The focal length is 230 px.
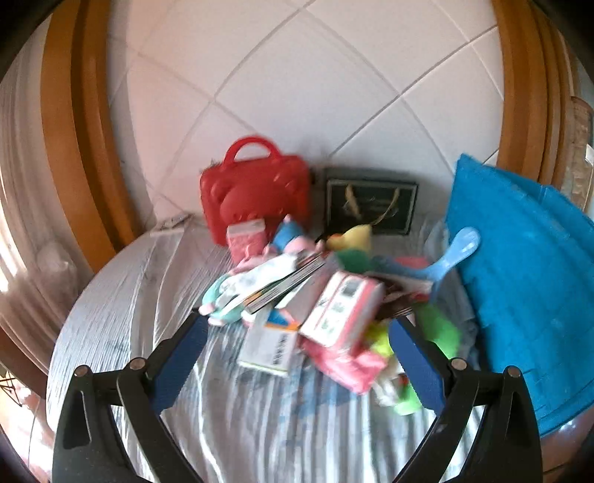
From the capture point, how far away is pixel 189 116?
1.970ft

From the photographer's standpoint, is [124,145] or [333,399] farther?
[124,145]

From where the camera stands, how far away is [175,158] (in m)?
0.686

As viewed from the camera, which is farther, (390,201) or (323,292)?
(390,201)

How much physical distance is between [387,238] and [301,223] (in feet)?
0.868

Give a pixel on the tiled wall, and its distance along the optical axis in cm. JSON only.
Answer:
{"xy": [297, 74], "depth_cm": 53.1}

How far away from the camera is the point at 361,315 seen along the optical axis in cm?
30.1

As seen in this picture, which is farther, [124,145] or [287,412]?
[124,145]

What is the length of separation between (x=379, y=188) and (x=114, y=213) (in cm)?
96.3

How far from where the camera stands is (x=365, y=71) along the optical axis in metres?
0.508

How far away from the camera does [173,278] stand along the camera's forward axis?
1.786ft

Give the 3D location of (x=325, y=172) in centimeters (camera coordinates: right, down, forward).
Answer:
(8.6, -23.0, 63.1)

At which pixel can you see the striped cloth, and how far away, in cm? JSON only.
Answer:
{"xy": [230, 420], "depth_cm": 27.5}

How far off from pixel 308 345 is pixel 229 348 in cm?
15.1

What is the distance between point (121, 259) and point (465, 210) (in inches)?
40.34

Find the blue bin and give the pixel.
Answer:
(527,290)

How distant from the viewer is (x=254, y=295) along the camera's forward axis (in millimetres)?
355

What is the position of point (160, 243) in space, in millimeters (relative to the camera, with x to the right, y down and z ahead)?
(-462, -29, 684)

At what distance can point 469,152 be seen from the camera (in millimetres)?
604

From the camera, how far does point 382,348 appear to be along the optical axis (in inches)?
11.56
